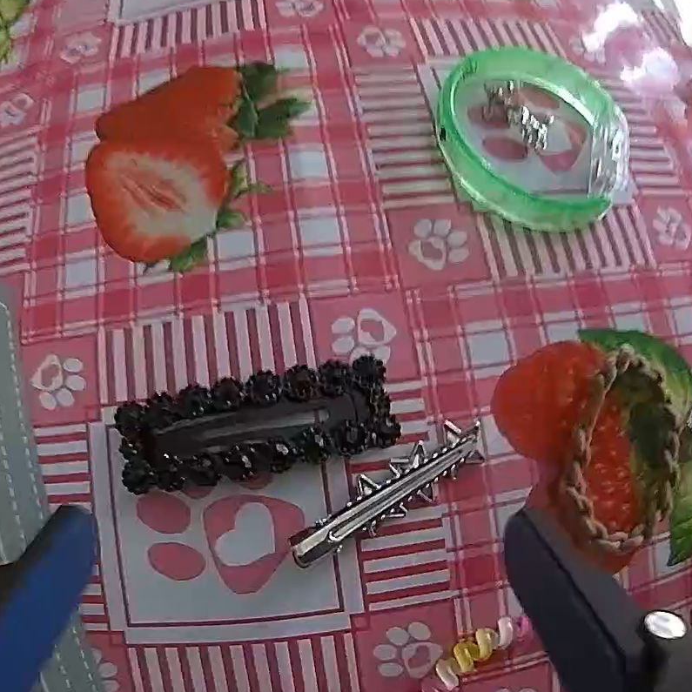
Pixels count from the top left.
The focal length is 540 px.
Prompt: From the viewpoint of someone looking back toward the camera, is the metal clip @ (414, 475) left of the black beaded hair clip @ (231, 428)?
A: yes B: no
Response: A

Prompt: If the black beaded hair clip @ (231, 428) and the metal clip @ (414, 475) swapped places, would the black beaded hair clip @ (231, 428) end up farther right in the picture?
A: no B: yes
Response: B

